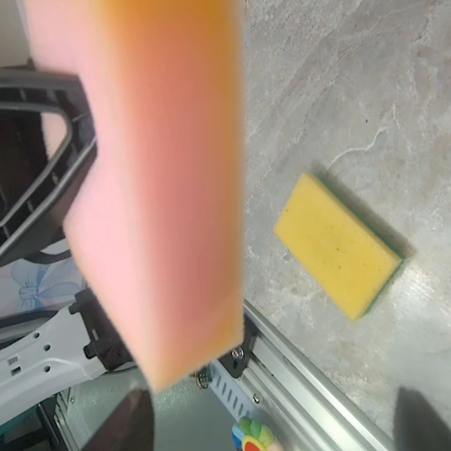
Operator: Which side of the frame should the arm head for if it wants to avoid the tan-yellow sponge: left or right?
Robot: left
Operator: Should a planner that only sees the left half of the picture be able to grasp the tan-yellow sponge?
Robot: no
